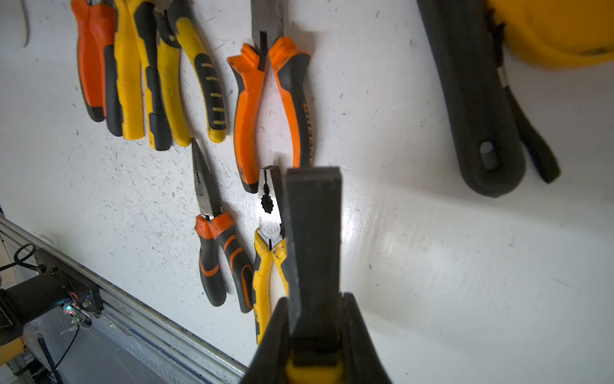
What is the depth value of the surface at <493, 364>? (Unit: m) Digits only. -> 0.151
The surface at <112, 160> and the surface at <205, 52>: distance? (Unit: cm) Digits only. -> 18.8
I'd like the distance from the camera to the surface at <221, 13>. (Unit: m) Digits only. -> 0.154
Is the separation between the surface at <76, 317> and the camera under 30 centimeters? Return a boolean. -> False
